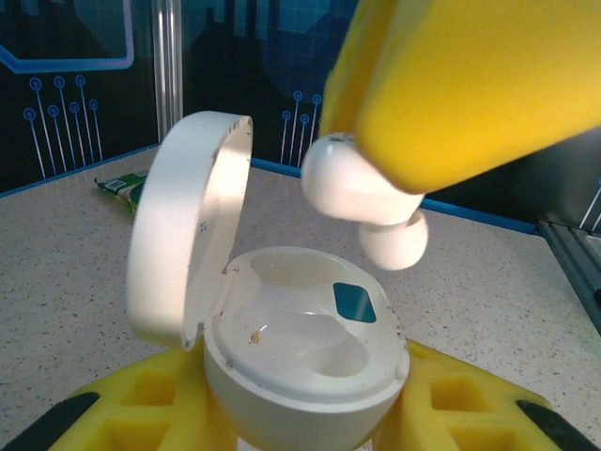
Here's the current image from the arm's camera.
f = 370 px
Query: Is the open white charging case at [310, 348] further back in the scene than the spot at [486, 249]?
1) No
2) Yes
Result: 1)
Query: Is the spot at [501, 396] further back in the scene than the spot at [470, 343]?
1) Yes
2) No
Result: 2)
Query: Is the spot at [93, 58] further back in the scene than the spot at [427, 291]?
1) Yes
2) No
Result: 1)
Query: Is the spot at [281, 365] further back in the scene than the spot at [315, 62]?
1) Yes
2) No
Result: 2)
